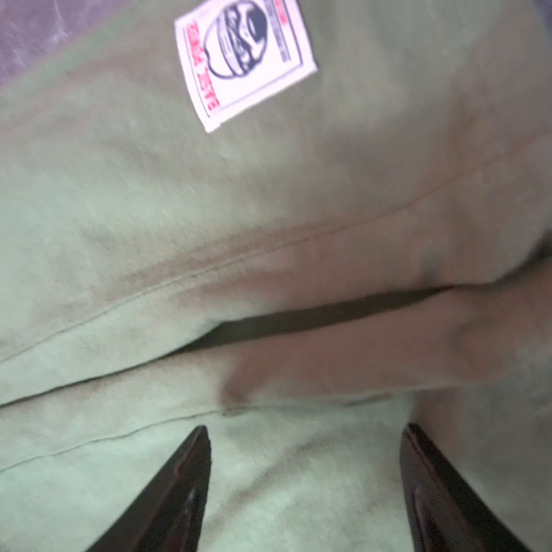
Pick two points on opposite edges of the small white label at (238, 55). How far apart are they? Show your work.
Real span ~ 4.1 cm
Edge pixels: (184, 74), (306, 32)
Span in the image = sqrt((306 - 184)**2 + (74 - 32)**2) = 129 px
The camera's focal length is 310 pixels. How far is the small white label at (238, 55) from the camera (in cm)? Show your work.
Depth = focal length * real span / span in the image = 310 * 4.1 / 129 = 9.9 cm
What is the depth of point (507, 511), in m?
0.093
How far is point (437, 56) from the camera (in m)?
0.088
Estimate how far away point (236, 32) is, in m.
0.097
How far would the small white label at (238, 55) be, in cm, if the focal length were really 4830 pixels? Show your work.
Depth = focal length * real span / span in the image = 4830 * 4.1 / 129 = 153.5 cm
